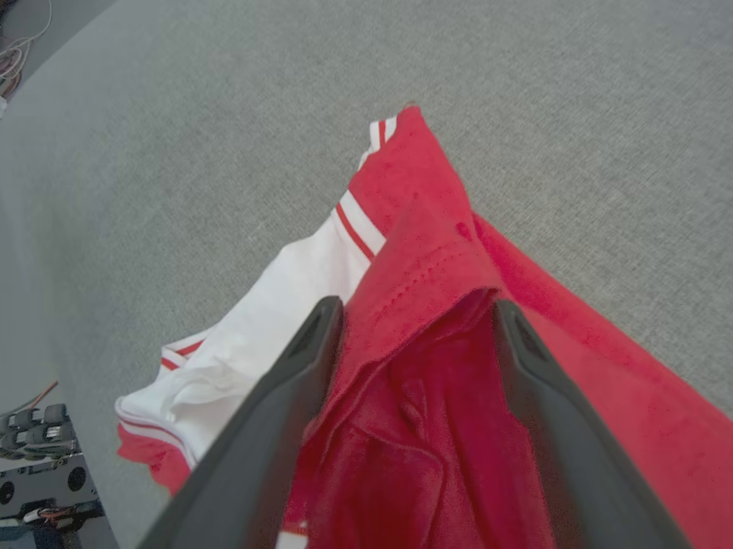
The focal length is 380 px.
measured depth of pixel (136,277) (mm) = 236
depth at pixel (302,211) (mm) = 203
pixel (348,48) depth value (mm) = 240
